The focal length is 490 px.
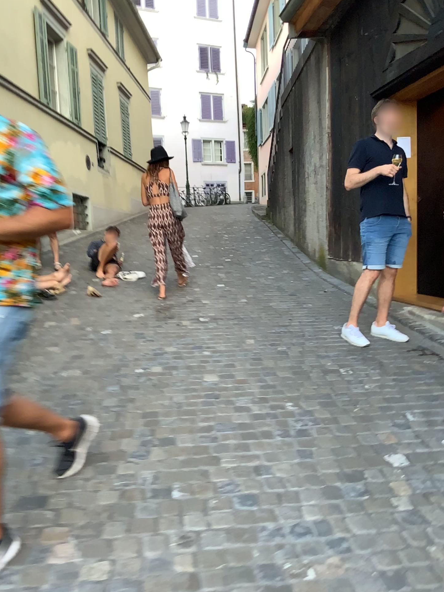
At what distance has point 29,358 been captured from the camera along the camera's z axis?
11.6ft

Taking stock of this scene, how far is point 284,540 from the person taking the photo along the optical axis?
1.80m

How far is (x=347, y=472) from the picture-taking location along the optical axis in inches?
86.9

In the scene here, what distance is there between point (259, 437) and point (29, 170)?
166 centimetres

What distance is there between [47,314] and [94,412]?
1876 mm

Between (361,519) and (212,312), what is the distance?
296cm

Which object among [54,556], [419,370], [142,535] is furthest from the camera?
[419,370]

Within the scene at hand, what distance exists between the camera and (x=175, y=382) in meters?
3.24

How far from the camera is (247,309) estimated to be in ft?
15.7

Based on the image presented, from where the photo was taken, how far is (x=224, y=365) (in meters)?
3.50

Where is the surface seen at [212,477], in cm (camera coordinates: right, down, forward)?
(-4, 80, 219)

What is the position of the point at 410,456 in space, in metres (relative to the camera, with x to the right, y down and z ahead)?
(0.88, 0.75, 2.33)

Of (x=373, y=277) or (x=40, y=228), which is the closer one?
(x=40, y=228)

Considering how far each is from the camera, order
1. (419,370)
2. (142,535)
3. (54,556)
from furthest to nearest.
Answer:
(419,370) → (142,535) → (54,556)

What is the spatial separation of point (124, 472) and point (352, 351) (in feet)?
6.99

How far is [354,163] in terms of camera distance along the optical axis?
3.91 m

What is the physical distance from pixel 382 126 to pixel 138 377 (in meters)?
2.69

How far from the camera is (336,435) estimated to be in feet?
8.29

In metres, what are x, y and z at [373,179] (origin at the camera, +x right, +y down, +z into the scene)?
(1.17, -0.90, 3.81)

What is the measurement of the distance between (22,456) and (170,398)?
0.99 meters

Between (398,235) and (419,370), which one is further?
(398,235)

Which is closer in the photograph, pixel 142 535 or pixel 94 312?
pixel 142 535

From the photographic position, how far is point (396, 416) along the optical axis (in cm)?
273
